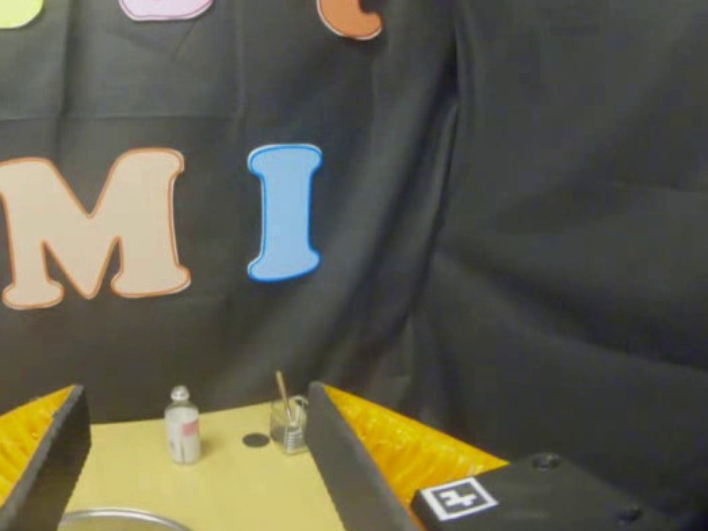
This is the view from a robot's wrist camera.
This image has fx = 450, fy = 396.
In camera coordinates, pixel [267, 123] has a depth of 0.927 m.
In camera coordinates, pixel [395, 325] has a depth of 1.248 m.
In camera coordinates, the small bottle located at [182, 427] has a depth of 0.687 m.
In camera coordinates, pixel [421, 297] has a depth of 1.293 m.
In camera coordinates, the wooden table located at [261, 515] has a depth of 0.613 m.
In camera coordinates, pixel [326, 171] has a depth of 1.043 m.
